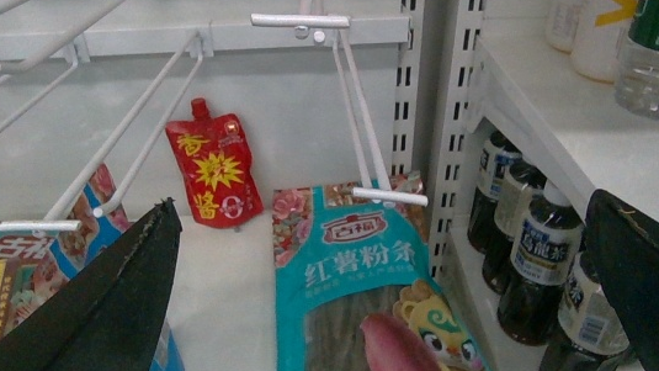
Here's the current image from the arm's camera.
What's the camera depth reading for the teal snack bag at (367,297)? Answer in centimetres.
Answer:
That's 50.1 cm.
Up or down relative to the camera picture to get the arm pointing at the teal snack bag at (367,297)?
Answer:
Direction: down.
